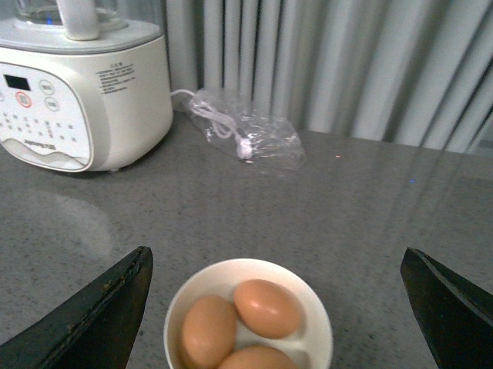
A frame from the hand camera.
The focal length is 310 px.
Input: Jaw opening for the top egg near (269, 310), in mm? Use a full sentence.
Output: The width of the top egg near (269, 310) is 41 millimetres.
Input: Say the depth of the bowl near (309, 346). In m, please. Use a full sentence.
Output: The depth of the bowl near (309, 346) is 0.232 metres.
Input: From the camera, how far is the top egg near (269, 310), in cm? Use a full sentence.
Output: The top egg near (269, 310) sits 23.7 centimetres from the camera.
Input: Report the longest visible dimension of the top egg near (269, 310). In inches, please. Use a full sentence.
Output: The longest side of the top egg near (269, 310) is approximately 2.3 inches.
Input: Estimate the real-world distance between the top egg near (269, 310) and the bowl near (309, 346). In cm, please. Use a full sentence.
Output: The distance separating the top egg near (269, 310) and the bowl near (309, 346) is roughly 3.9 centimetres.
